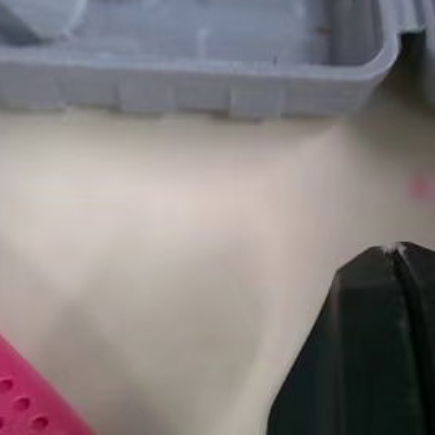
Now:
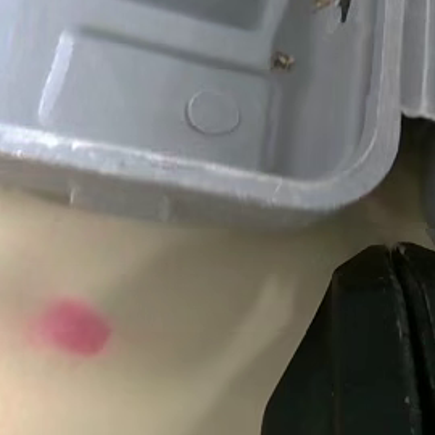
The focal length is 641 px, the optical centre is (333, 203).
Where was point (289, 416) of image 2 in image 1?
on the gripper
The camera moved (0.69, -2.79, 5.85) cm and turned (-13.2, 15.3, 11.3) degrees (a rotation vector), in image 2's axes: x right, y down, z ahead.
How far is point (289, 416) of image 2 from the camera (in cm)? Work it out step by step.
In image 1: it moves with the camera, so can't triangulate
Depth by eye ≈ 6.4 cm
